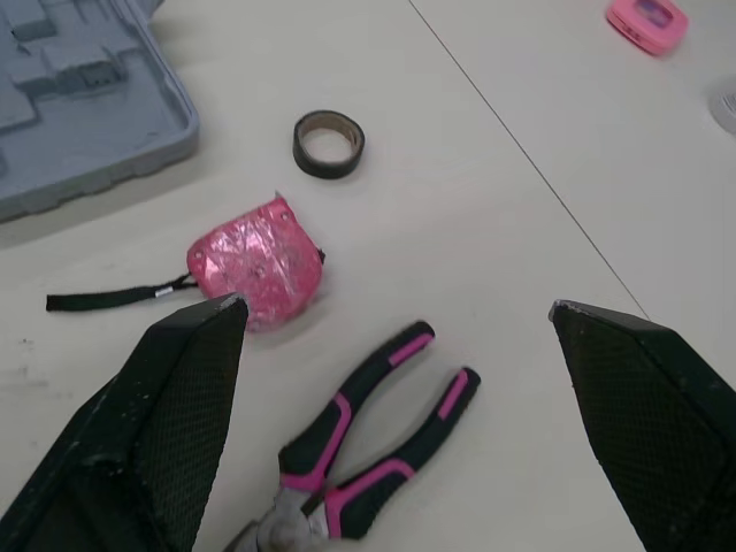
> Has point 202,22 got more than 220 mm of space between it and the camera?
Yes.
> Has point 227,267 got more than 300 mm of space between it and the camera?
No.
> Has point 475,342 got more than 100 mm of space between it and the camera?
Yes.
